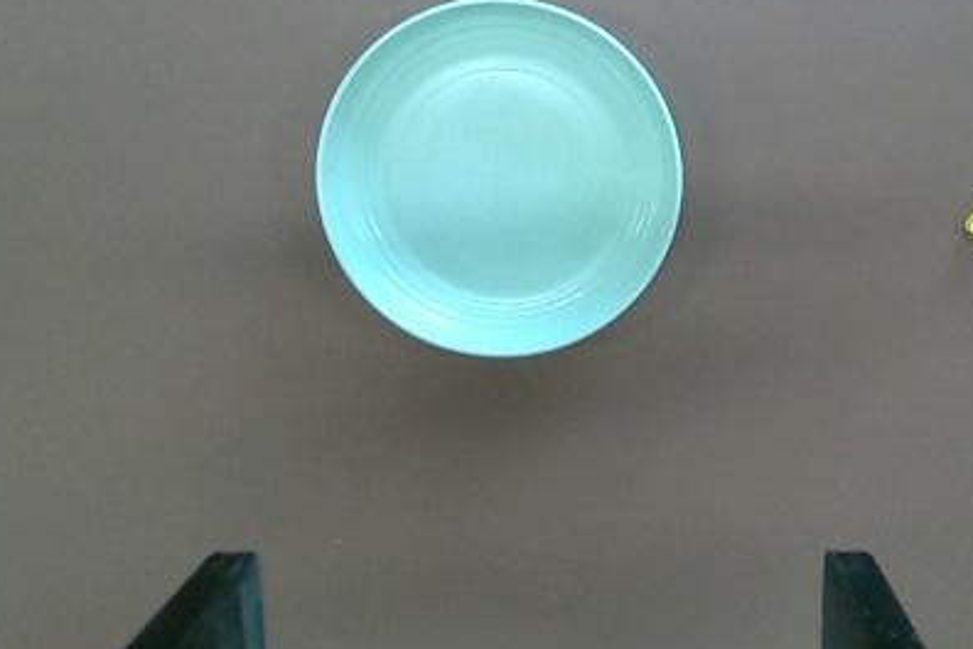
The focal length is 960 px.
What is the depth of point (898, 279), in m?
0.561
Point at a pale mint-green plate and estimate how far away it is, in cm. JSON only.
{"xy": [502, 170], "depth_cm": 53.4}
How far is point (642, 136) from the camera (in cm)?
52.4
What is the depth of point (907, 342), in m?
0.568
